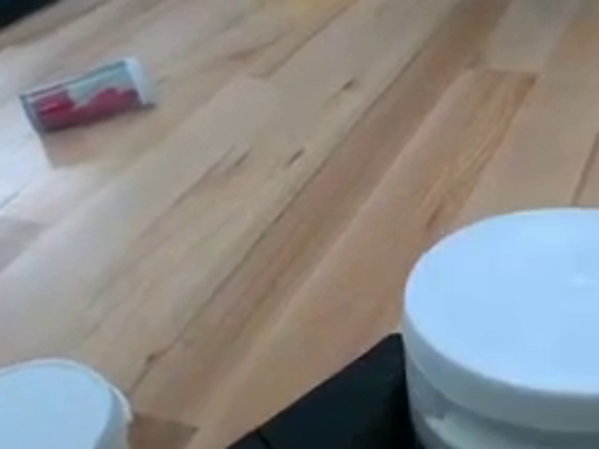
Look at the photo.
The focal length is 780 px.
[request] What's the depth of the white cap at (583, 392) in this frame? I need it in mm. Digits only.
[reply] 69
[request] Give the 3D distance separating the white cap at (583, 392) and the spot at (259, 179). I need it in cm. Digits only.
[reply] 31.6
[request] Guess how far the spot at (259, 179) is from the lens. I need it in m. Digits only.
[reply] 0.380
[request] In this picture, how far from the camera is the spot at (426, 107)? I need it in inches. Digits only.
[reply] 16.0
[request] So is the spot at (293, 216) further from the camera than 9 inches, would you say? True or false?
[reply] true
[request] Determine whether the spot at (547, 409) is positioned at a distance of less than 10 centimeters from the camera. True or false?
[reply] true
